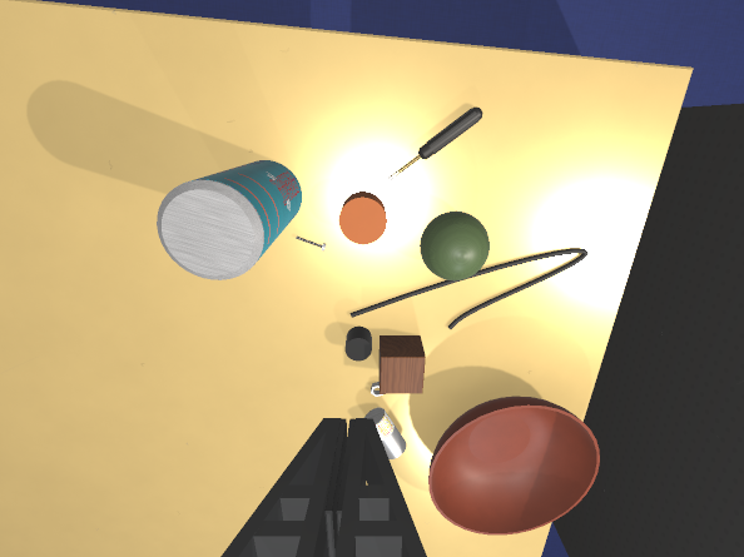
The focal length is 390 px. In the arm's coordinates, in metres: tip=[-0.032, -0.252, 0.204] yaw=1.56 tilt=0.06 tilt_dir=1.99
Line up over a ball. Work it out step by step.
Ball: pixel (455, 245)
Spot straight below the gripper: (363, 227)
Error right in the image ≈ 0.070 m
Error up in the image ≈ -0.006 m
Image right, in the arm's axes = (cos(yaw), sin(yaw)) = (cos(1.56), sin(1.56)) = (0.011, 1.000)
Image up, in the arm's axes = (-sin(yaw), cos(yaw)) = (-1.000, 0.011)
Move = error right · image right + error up · image up = 0.070 · (0.011, 1.000) + (-0.006) · (-1.000, 0.011) = (0.007, 0.070) m
New position = tip + move = (-0.032, -0.252) + (0.007, 0.070) = (-0.025, -0.182) m
Distance to move = √(0.007² + 0.070²) = 0.070 m
Lined up before moving (within 0.02 m)? 0.070 ≥ 0.02, so no
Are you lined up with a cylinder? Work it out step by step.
Cylinder: pixel (362, 218)
Spot straight below the gripper: (363, 227)
Error right in the image ≈ 0.000 m
Error up in the image ≈ 0.008 m
Image right, in the arm's axes = (cos(yaw), sin(yaw)) = (cos(1.56), sin(1.56)) = (0.011, 1.000)
Image up, in the arm's axes = (-sin(yaw), cos(yaw)) = (-1.000, 0.011)
Move = error right · image right + error up · image up = 0.000 · (0.011, 1.000) + 0.008 · (-1.000, 0.011) = (-0.008, 0.000) m
New position = tip + move = (-0.032, -0.252) + (-0.008, 0.000) = (-0.040, -0.252) m
Distance to move = √((-0.008)² + 0.000²) = 0.008 m
Lined up (within 0.02 m)? 0.008 < 0.02, so yes
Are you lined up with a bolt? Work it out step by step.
Bolt: pixel (312, 243)
Spot straight below the gripper: (363, 227)
Error right in the image ≈ -0.044 m
Error up in the image ≈ -0.019 m
Image right, in the arm's axes = (cos(yaw), sin(yaw)) = (cos(1.56), sin(1.56)) = (0.011, 1.000)
Image up, in the arm's axes = (-sin(yaw), cos(yaw)) = (-1.000, 0.011)
Move = error right · image right + error up · image up = -0.044 · (0.011, 1.000) + (-0.019) · (-1.000, 0.011) = (0.019, -0.044) m
New position = tip + move = (-0.032, -0.252) + (0.019, -0.044) = (-0.013, -0.296) m
Distance to move = √(0.019² + (-0.044)²) = 0.048 m
Lined up (within 0.02 m)? 0.048 ≥ 0.02, so no
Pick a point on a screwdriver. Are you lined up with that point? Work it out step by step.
Screwdriver: pixel (445, 137)
Spot straight below the gripper: (363, 227)
Error right in the image ≈ 0.065 m
Error up in the image ≈ 0.069 m
Image right, in the arm's axes = (cos(yaw), sin(yaw)) = (cos(1.56), sin(1.56)) = (0.011, 1.000)
Image up, in the arm's axes = (-sin(yaw), cos(yaw)) = (-1.000, 0.011)
Move = error right · image right + error up · image up = 0.065 · (0.011, 1.000) + 0.069 · (-1.000, 0.011) = (-0.068, 0.066) m
New position = tip + move = (-0.032, -0.252) + (-0.068, 0.066) = (-0.100, -0.186) m
Distance to move = √((-0.068)² + 0.066²) = 0.095 m
Lined up (within 0.02 m)? 0.095 ≥ 0.02, so no
